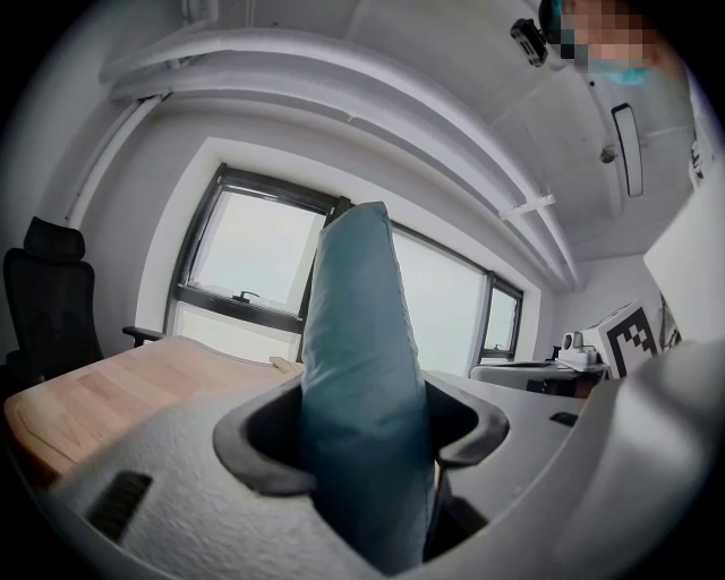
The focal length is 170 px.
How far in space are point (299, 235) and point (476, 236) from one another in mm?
1330

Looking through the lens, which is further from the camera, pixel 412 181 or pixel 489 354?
pixel 489 354

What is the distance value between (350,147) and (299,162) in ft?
1.043

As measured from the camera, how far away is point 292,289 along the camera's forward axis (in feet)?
3.513

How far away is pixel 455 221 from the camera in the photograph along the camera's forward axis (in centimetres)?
110.0

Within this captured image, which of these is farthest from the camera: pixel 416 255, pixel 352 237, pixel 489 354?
pixel 489 354

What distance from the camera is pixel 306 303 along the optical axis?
101.7cm

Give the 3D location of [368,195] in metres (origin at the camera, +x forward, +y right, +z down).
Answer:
(1.023, 0.037, -0.603)

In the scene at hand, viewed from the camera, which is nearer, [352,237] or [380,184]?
[352,237]

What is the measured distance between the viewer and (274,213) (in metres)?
1.036

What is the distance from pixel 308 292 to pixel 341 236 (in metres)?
0.962

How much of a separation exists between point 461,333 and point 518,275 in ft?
3.060

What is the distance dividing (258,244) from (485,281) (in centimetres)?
216.4

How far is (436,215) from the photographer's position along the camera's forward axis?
3.406ft

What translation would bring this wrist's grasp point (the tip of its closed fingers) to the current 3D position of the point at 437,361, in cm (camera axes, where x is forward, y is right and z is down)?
(132.8, 68.6, 62.9)

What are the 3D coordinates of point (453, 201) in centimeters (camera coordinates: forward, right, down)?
(110.9, 67.8, -65.6)

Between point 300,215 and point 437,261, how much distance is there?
1207 millimetres

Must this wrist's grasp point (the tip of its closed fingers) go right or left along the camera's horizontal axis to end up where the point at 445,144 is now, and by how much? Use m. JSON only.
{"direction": "right", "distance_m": 0.440}

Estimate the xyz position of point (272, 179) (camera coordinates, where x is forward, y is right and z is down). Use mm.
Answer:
(972, -619, -747)

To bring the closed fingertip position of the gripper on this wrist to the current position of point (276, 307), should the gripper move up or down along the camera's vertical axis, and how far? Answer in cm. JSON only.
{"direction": "down", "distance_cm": 7.0}

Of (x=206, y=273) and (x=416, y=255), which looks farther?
(x=416, y=255)

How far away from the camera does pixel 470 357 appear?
1563 mm

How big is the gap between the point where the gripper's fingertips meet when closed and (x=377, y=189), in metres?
1.060

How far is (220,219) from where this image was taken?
91.1cm

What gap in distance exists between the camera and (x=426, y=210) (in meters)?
1.011

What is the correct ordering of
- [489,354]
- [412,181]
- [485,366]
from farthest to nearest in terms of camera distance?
[489,354] > [412,181] > [485,366]

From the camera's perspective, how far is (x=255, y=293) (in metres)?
0.991
